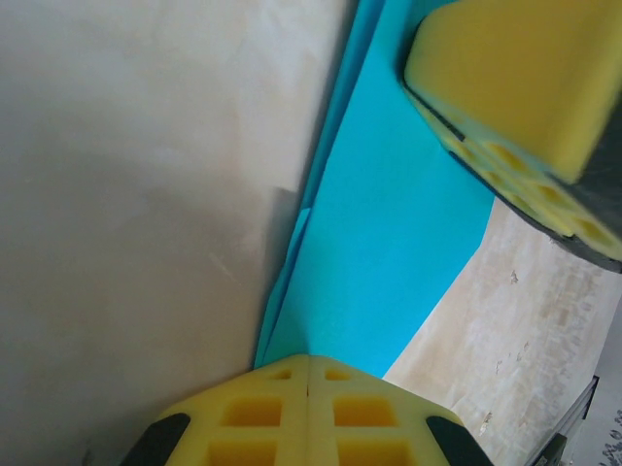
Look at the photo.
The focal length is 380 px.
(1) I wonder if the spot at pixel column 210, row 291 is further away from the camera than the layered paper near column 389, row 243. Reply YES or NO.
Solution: NO
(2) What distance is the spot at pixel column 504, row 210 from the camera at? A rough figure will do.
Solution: 6 inches
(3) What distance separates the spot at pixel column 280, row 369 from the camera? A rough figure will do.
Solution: 3 inches
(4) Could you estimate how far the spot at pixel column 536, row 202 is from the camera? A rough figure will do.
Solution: 4 inches
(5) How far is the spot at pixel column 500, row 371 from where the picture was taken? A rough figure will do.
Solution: 8 inches
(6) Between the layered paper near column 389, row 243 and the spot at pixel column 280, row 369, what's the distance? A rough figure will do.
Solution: 2 inches
